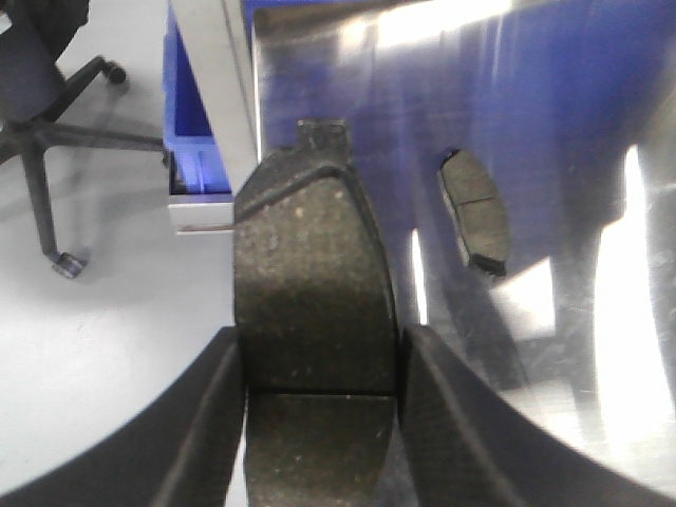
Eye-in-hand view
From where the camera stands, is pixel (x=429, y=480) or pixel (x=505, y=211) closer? pixel (x=429, y=480)
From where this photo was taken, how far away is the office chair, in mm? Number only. 902
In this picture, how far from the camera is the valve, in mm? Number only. Not in this picture.
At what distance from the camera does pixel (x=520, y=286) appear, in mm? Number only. 375
